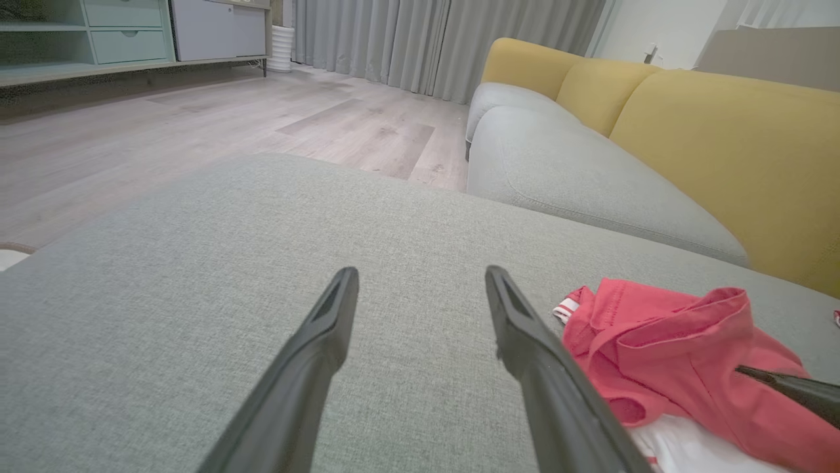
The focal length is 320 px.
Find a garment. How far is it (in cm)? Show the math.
Pixel: (656, 329)
Edge pixels: (693, 421), (726, 287)
Span in pixels = √((726 − 693)² + (421 − 287)²) = 138 px
Physical span ≈ 8.6 cm
Distance from the camera = focal length × physical span / span in pixels = 320 × 8.6 / 138 = 19.9 cm
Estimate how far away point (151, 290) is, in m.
0.217
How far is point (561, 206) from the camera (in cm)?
60.9
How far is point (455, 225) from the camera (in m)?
0.357
